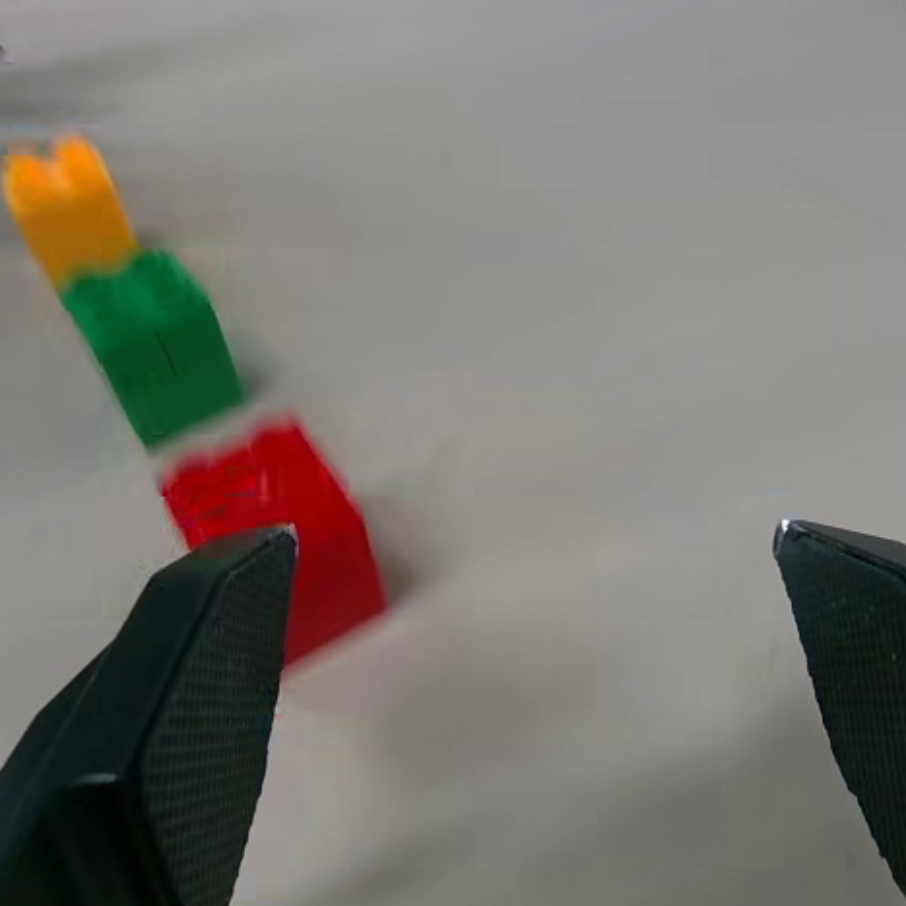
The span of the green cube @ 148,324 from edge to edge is 1.1 inches.
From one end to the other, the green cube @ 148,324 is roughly 1.6 inches.
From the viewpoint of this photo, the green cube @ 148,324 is 7.0 inches away.
